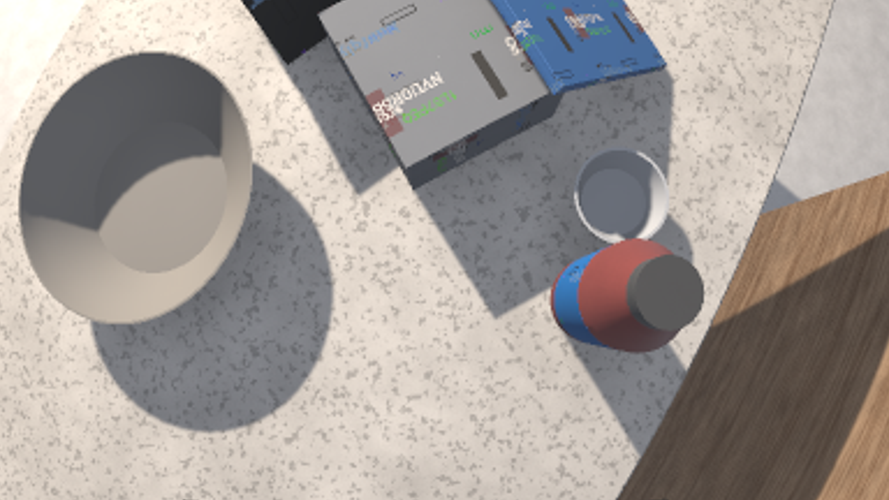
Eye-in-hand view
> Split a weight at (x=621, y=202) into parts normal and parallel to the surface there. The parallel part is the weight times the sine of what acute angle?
0 degrees
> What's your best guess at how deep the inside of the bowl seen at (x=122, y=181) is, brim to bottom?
0.05 meters
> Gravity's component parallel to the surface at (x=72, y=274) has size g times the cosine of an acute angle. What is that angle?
34 degrees
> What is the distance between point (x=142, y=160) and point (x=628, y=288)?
0.32 meters
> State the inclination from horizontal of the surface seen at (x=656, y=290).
0 degrees
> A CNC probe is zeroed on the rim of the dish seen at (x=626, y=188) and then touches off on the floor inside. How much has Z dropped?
0.02 meters
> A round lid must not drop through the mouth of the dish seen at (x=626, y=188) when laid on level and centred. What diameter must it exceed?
0.06 meters
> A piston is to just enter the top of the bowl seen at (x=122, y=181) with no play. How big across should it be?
0.17 meters
